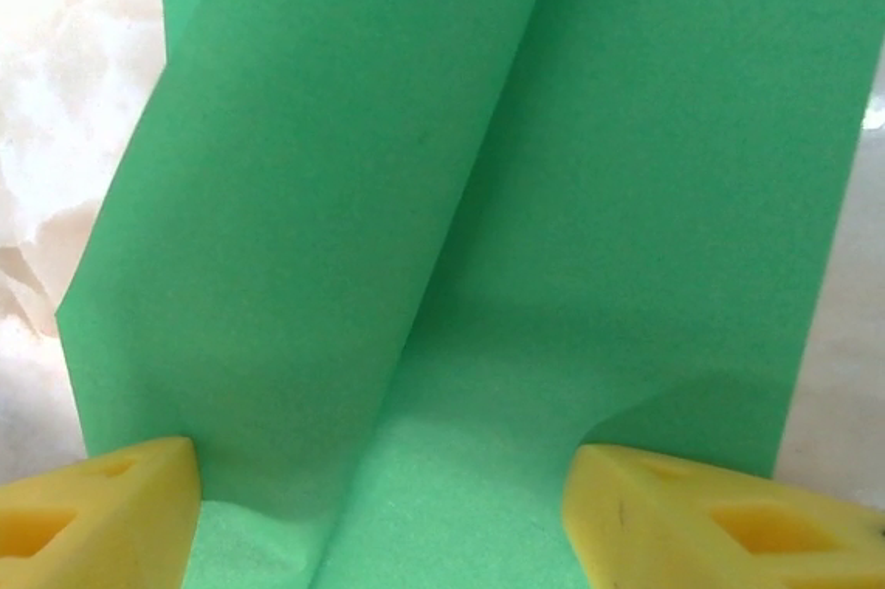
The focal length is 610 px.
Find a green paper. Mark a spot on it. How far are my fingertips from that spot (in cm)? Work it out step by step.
Where the fingertips would meet: pixel (393, 466), depth ~ 9.3 cm
Green paper: pixel (628, 267), depth ~ 8.1 cm
Ahead = object depth - fingertip depth = 8.1 - 9.3 = -1.2 cm
Right of the fingertips ~ 3.1 cm
Down from the fingertips ~ -3.1 cm
Straight-line distance = sqrt(ahead**2 + right**2 + down**2) = sqrt((-1.2)**2 + 3.1**2 + (-3.1)**2) = 4.5 cm
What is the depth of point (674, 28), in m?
0.072
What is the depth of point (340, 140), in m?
0.084
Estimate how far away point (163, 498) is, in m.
0.081
